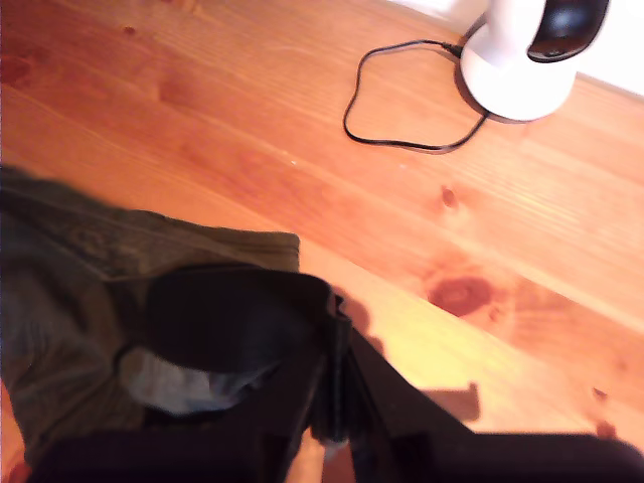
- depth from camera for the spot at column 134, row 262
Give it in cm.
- ~30.1 cm
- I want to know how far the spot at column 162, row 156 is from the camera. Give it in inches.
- ~13.6 in
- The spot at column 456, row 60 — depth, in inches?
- ~15.0 in
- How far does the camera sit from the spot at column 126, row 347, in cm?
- ~27.9 cm
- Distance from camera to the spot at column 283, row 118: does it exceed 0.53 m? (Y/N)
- N
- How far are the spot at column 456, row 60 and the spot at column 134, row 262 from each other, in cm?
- ~29.6 cm
